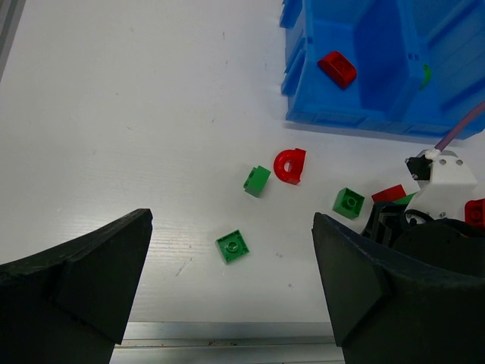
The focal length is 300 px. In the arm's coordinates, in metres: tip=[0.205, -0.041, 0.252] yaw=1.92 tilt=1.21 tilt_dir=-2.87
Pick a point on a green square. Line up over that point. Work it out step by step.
Green square: at (231, 246)
Where the gripper would land: (201, 257)
Gap right in the picture ≈ 0.037 m
Gap up in the picture ≈ 0.014 m
Picture right, in the arm's axes = (cos(yaw), sin(yaw)) = (cos(1.92), sin(1.92)) = (-0.342, 0.940)
Picture up, in the arm's axes = (-sin(yaw), cos(yaw)) = (-0.940, -0.342)
Move = gap right × picture right + gap up × picture up = 0.037 × (-0.342, 0.940) + 0.014 × (-0.940, -0.342) = (-0.026, 0.030) m
Target = tip + move = (0.205, -0.041) + (-0.026, 0.030) = (0.179, -0.011) m
Distance to move = √((-0.026)² + 0.030²) = 0.040 m
Already lined up (within 0.02 m)? 0.040 ≥ 0.02, so no
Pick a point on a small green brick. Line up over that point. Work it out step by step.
Small green brick: at (349, 202)
Where the gripper would land: (201, 257)
Gap right in the picture ≈ 0.205 m
Gap up in the picture ≈ 0.079 m
Picture right, in the arm's axes = (cos(yaw), sin(yaw)) = (cos(1.92), sin(1.92)) = (-0.342, 0.940)
Picture up, in the arm's axes = (-sin(yaw), cos(yaw)) = (-0.940, -0.342)
Move = gap right × picture right + gap up × picture up = 0.205 × (-0.342, 0.940) + 0.079 × (-0.940, -0.342) = (-0.144, 0.166) m
Target = tip + move = (0.205, -0.041) + (-0.144, 0.166) = (0.061, 0.125) m
Distance to move = √((-0.144)² + 0.166²) = 0.220 m
Already lined up (within 0.02 m)? 0.220 ≥ 0.02, so no
